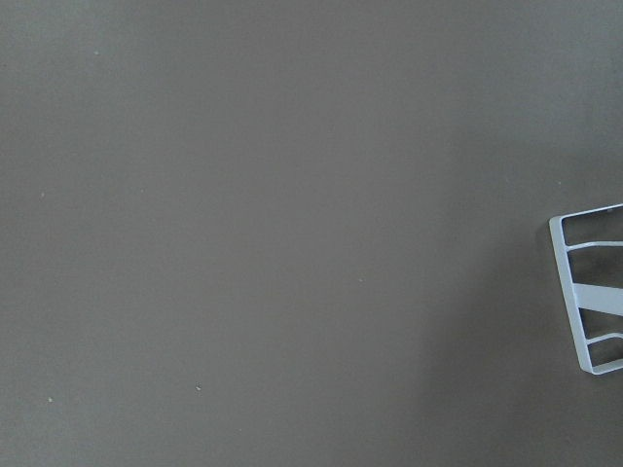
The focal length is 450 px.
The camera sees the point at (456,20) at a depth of 0.380 metres.
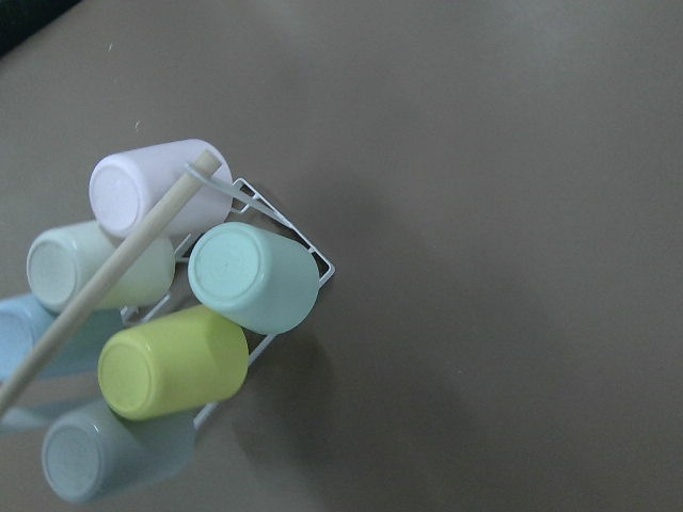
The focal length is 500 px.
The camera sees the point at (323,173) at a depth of 0.471 metres.
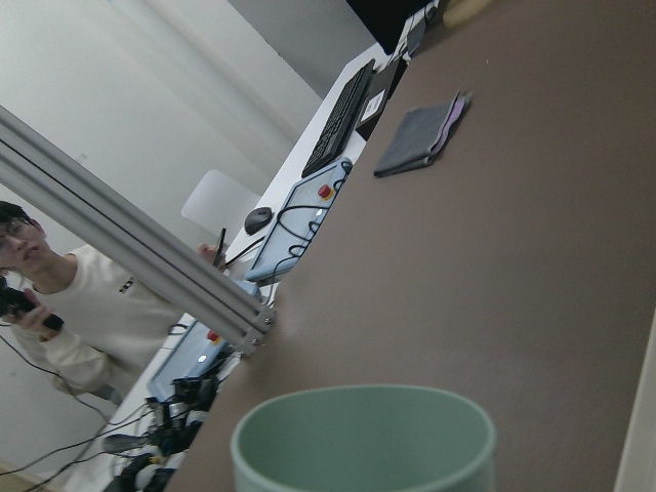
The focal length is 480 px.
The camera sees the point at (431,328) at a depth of 0.430 metres.
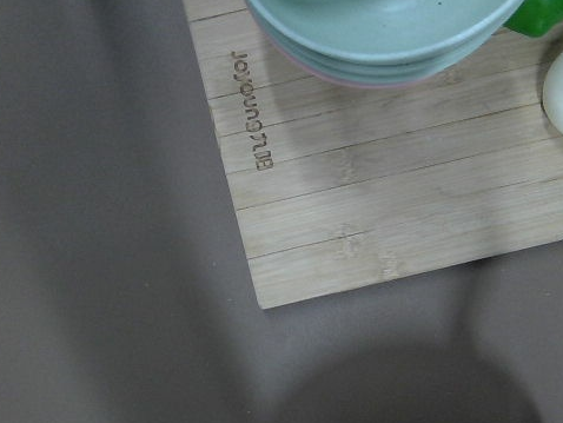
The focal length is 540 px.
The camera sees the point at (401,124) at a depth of 0.323 metres.
